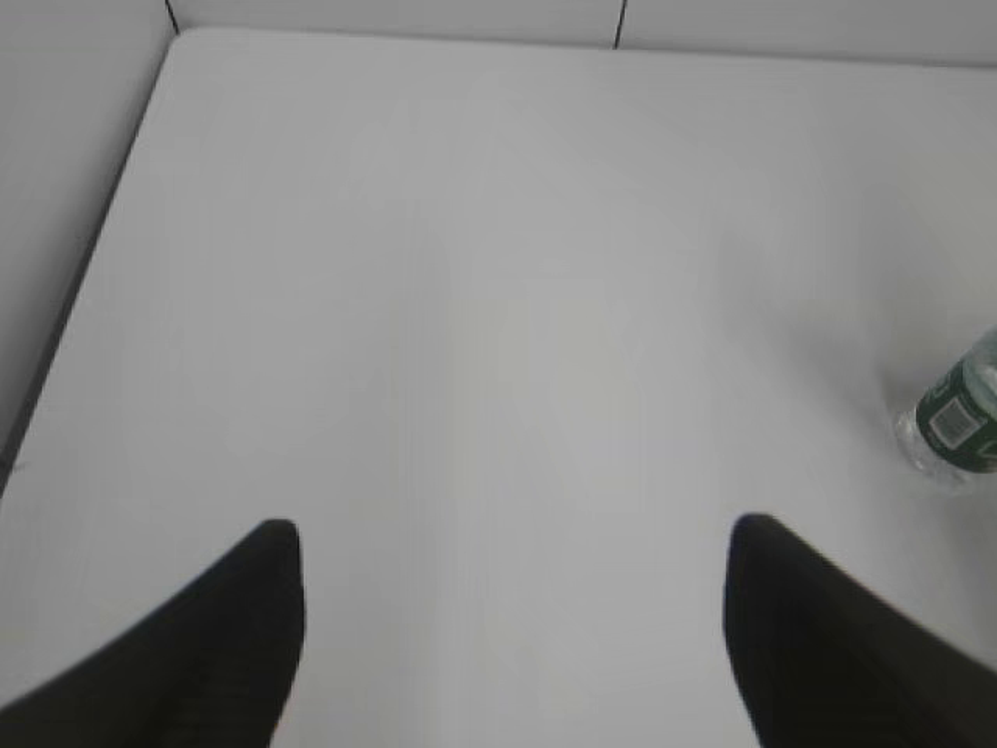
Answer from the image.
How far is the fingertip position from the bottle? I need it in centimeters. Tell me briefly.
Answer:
I'd put it at 43.5 cm.
